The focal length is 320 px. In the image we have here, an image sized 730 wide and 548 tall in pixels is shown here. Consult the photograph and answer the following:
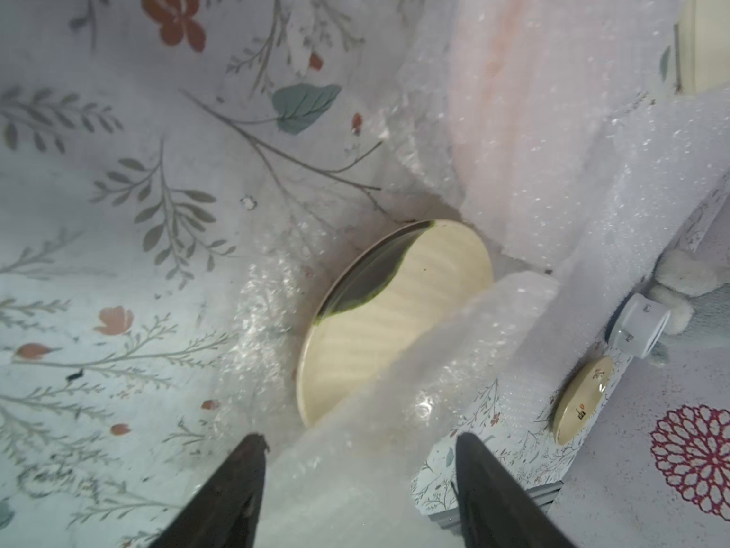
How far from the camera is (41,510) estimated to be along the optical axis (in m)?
0.134

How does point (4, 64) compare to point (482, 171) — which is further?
point (482, 171)

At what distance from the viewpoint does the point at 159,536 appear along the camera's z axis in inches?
2.41

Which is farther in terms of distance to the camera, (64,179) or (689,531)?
(689,531)

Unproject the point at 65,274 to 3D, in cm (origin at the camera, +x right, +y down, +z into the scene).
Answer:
(-10.4, 0.0, 11.1)

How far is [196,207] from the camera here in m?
0.125

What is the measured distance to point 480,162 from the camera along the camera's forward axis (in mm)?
188

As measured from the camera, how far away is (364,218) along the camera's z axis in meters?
0.163

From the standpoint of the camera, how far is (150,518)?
16.1 cm

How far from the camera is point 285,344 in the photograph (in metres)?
0.165

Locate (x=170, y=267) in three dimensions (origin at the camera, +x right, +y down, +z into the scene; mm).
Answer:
(-77, -3, 127)

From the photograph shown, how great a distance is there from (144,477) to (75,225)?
0.377 ft

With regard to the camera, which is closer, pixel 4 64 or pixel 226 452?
pixel 4 64

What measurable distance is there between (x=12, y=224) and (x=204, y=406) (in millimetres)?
98

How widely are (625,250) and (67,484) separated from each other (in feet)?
1.647

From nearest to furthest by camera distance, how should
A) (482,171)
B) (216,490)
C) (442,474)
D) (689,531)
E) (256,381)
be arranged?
(216,490) < (256,381) < (482,171) < (442,474) < (689,531)

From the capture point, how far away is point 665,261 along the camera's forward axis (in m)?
0.487

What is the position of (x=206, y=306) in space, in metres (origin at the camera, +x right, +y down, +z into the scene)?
(-0.069, 0.013, 0.140)

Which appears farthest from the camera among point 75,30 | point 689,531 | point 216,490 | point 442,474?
point 689,531

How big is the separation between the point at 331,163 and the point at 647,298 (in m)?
0.584

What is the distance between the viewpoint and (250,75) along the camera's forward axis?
4.68 inches

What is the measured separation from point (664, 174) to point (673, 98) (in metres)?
0.081

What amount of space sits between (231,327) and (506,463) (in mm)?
442
